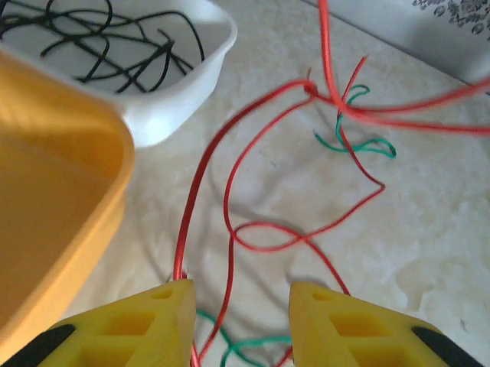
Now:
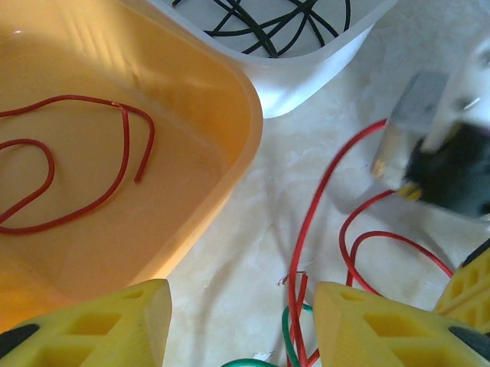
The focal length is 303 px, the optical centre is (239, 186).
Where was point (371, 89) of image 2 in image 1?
[234, 111]
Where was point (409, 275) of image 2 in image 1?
[285, 251]
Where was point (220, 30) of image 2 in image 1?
[93, 75]
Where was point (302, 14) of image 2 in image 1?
[164, 54]
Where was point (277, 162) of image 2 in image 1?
[163, 182]
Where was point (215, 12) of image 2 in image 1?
[86, 59]
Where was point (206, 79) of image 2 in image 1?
[80, 118]
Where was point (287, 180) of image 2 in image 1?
[174, 195]
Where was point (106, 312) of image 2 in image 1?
on the gripper
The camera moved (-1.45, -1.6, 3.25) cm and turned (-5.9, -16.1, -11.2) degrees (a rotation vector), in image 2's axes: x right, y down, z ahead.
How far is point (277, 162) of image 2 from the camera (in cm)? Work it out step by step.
Match in image 1: (163, 182)
Lens distortion: small
Without the rotation = (163, 182) rotated by (5.9, 16.1, 11.2) degrees = (254, 145)
Disparity in x = 254 - 277 = -23 px
Pixels from centre = 254 - 239 = 15 px
Depth = (focal length × move right - pixels from centre × move ahead) / disparity = (303 × (-1.45) - 15 × 3.25) / (-23) = (-439.35 - 48.75) / (-23) = -488.1 / (-23) = 21.2 cm
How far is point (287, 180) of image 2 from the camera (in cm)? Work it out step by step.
Match in image 1: (174, 195)
Lens distortion: small
Without the rotation = (174, 195) rotated by (5.9, 16.1, 11.2) degrees = (262, 160)
Disparity in x = 262 - 287 = -25 px
Pixels from centre = 262 - 239 = 23 px
Depth = (focal length × move right - pixels from centre × move ahead) / disparity = (303 × (-1.45) - 23 × 3.25) / (-25) = (-439.35 - 74.75) / (-25) = -514.1 / (-25) = 20.6 cm
